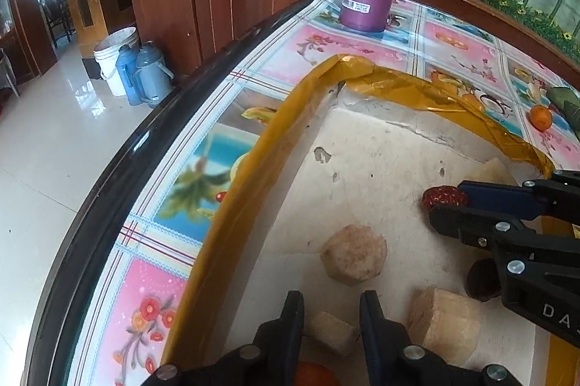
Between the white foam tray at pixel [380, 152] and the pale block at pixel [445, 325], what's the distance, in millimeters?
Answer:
Approximately 117 millimeters.
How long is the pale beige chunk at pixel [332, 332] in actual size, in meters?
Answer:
Maybe 0.02 meters.
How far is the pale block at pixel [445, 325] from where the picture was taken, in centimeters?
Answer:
10 centimeters from the camera.
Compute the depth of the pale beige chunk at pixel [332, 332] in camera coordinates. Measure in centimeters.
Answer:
The camera is 11 centimeters from the pale beige chunk at pixel [332, 332].
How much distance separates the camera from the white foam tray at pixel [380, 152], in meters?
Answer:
It's roughly 0.18 meters from the lens.
